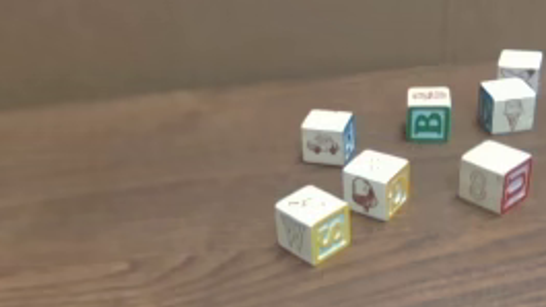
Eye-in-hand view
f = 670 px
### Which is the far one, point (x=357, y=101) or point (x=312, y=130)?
point (x=357, y=101)

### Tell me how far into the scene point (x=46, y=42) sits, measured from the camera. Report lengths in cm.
62.2

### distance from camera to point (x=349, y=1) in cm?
59.6

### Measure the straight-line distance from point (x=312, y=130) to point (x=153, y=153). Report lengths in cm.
13.2

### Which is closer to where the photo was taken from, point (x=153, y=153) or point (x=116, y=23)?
point (x=153, y=153)

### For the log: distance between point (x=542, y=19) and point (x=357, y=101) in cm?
18.9

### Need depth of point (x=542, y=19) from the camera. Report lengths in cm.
60.4

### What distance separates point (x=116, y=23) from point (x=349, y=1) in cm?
21.1

